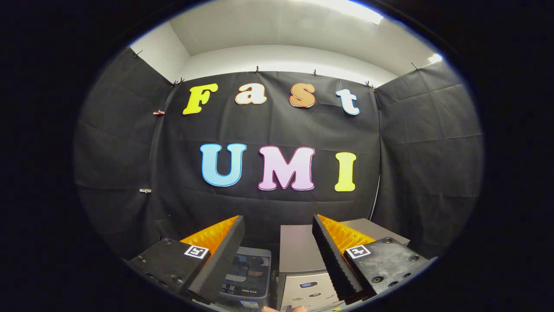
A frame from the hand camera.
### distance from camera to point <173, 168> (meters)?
0.797

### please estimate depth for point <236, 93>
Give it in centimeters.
92.2

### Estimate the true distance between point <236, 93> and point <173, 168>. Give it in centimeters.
78.6

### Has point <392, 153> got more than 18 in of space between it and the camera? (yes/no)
yes

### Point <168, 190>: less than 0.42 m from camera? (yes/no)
no

